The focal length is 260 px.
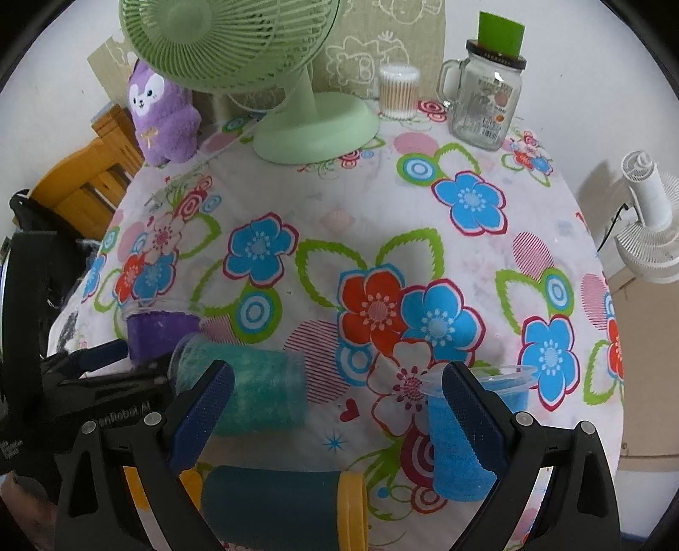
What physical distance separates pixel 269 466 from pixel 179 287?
0.628ft

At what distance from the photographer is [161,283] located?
24.1cm

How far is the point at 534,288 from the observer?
19.0 cm

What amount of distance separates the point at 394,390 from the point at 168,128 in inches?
17.31

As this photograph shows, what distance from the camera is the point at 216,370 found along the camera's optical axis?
9.7 centimetres

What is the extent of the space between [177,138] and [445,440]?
0.471m

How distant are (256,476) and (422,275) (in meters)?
0.196

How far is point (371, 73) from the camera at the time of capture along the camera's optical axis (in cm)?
29.6

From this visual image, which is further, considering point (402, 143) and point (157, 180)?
point (157, 180)

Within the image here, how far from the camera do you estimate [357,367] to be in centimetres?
18.6

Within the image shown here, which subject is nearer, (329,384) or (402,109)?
(329,384)

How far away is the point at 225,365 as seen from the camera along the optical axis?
10.2 cm

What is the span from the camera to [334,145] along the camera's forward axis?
273 mm

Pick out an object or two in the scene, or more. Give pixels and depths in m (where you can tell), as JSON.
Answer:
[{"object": "teal cup", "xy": [250, 390], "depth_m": 0.131}, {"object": "green desk fan", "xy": [305, 127], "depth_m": 0.278}, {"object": "white fan", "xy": [649, 220]}, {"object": "purple plush toy", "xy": [163, 118], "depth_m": 0.258}, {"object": "flowered tablecloth", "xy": [382, 237], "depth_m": 0.227}, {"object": "cotton-swab tub", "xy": [398, 90], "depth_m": 0.260}]

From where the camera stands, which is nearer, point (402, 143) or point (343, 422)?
point (343, 422)

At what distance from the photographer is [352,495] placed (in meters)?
0.112

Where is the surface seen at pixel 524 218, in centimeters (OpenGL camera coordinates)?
(19.9, 7.6, -21.8)

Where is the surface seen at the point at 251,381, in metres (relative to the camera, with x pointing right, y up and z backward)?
(-0.048, -0.051, -0.134)
